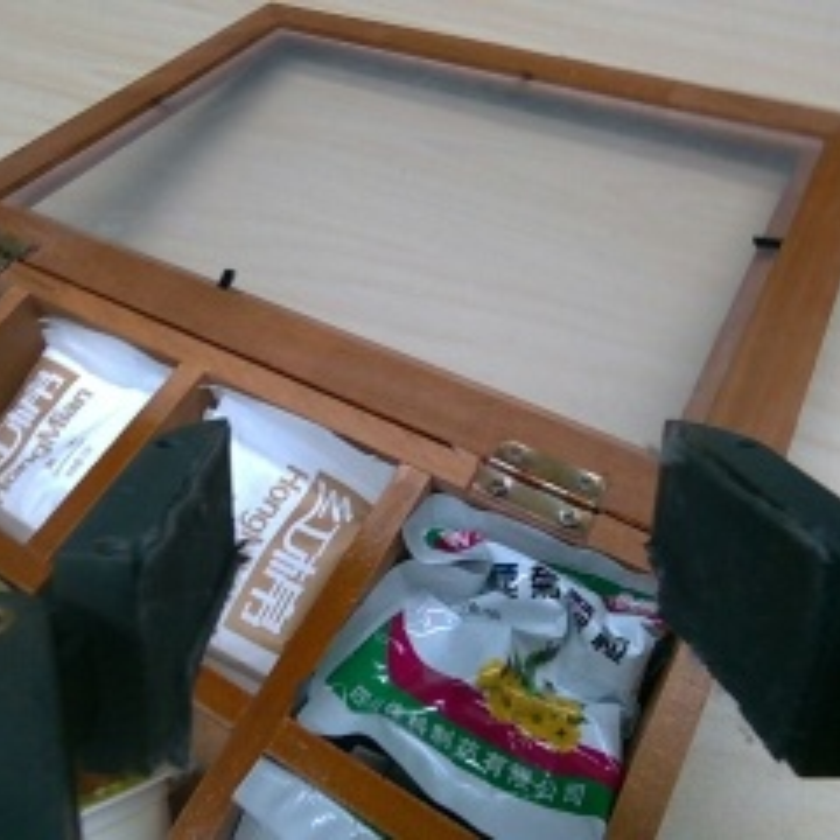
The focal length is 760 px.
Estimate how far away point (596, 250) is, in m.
0.257
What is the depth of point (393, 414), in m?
0.171
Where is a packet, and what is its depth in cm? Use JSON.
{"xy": [309, 481], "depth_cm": 17.9}
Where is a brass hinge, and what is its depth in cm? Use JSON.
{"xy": [551, 488], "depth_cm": 15.6}
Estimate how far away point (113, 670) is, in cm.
6.9
